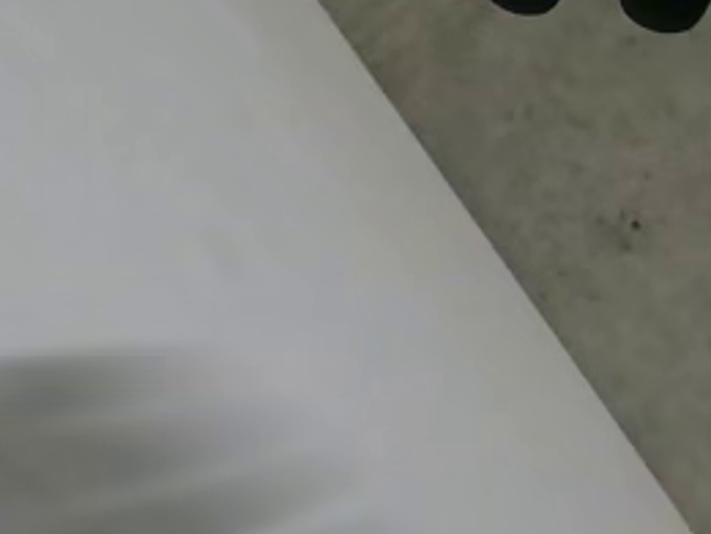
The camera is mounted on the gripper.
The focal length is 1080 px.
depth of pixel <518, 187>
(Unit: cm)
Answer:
68.6 cm
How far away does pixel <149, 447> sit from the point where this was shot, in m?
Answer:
0.261 m
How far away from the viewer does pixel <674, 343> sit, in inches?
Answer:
25.3 in
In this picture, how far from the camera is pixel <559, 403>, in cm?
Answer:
57.2 cm
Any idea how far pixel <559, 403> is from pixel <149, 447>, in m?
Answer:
0.350 m
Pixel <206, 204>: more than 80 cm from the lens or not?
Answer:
nope
